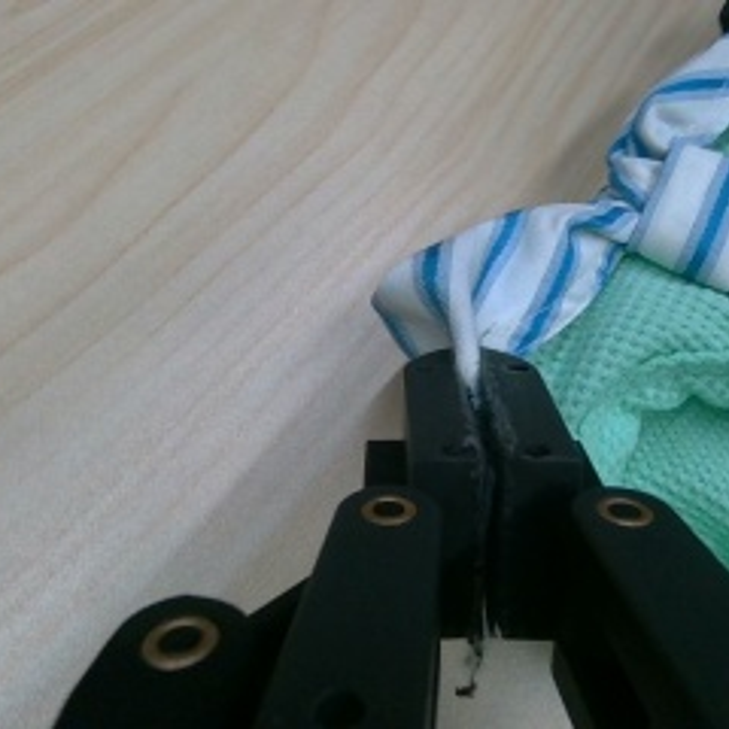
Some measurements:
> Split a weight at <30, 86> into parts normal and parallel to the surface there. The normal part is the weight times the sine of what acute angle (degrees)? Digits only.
90
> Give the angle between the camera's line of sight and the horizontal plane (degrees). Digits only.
64
